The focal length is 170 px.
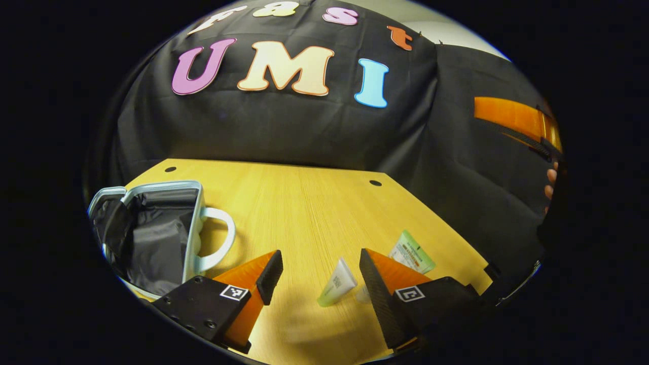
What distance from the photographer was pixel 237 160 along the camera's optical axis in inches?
23.50

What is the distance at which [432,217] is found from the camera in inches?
17.57

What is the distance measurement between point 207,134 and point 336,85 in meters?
0.556

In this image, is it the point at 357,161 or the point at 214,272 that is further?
the point at 357,161

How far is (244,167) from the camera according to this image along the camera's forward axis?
22.41 inches

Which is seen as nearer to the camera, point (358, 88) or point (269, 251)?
point (269, 251)

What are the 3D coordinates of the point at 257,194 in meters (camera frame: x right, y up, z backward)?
(-0.182, -0.025, -0.419)

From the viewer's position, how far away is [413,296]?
0.179 feet

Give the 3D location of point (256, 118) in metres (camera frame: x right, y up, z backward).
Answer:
(-0.252, 0.287, -0.517)

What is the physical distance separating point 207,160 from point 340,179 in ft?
1.892

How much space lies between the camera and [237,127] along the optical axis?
20.35 inches

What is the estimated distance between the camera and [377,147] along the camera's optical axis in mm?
702

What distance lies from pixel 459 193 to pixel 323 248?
787 millimetres

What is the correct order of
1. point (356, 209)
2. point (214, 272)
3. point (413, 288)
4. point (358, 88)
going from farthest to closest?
point (358, 88)
point (356, 209)
point (214, 272)
point (413, 288)

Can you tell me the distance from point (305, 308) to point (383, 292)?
0.163m

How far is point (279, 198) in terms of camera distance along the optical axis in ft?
1.366

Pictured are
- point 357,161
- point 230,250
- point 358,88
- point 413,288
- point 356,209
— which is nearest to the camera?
point 413,288

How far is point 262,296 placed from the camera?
0.075m

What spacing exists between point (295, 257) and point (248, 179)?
1.127 feet

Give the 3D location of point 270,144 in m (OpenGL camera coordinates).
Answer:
(-0.210, 0.187, -0.590)

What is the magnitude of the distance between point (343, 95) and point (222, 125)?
1.612 feet

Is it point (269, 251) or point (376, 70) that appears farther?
point (376, 70)

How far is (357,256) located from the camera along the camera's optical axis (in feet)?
0.900
